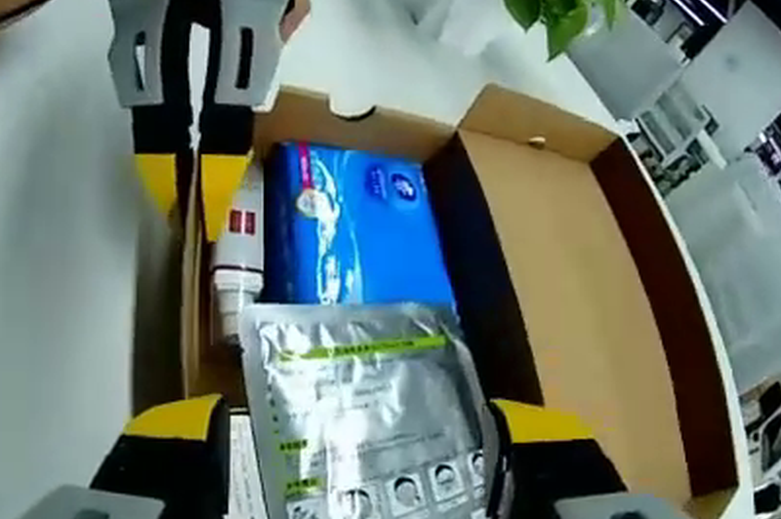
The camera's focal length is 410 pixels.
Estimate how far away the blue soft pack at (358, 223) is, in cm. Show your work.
True span: about 10.2 cm
Opposite edges: (265, 222), (433, 225)
Span in pixels = sqrt((433 - 265)^2 + (225 - 222)^2) = 168 px
Depth = focal length * true span / span in pixels = 410 * 10.2 / 168 = 24.9 cm
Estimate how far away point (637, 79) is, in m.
1.250
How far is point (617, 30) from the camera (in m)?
1.284
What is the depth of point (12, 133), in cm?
23.0
